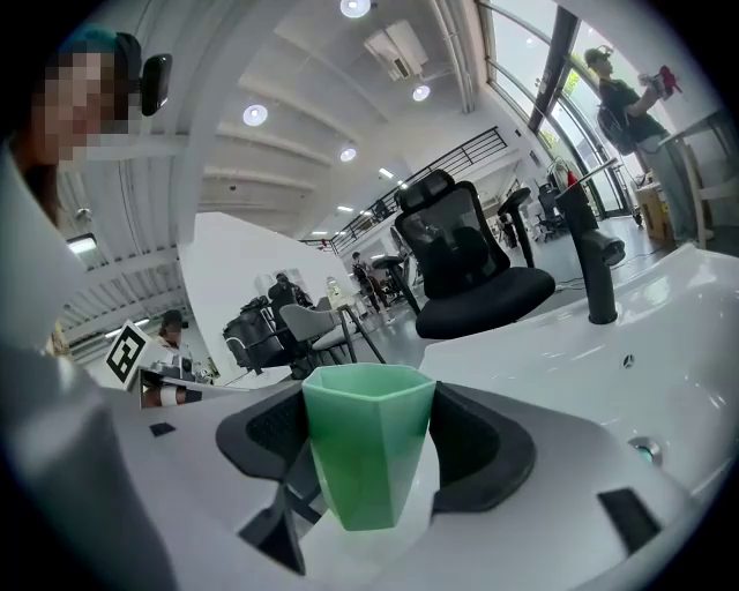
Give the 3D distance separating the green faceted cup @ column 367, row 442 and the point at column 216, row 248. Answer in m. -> 3.804 metres
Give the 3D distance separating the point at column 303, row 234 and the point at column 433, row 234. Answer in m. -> 7.039 metres
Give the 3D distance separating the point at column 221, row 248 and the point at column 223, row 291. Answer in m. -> 0.892 metres
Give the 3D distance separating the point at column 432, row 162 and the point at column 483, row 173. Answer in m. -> 1.563 metres
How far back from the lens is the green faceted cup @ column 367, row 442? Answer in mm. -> 62 millimetres
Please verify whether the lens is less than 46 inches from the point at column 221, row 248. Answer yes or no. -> no
